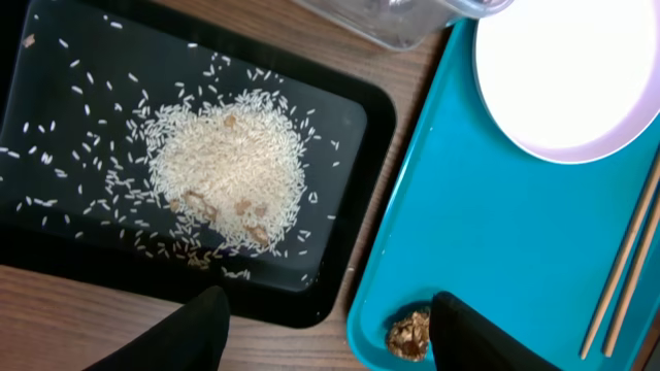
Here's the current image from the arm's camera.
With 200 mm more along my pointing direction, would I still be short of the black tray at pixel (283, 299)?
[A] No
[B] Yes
[A]
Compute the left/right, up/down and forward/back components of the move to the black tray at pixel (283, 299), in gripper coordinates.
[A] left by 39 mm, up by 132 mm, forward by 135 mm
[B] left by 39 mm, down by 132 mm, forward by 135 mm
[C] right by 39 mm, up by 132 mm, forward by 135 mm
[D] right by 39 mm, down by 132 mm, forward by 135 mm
[B]
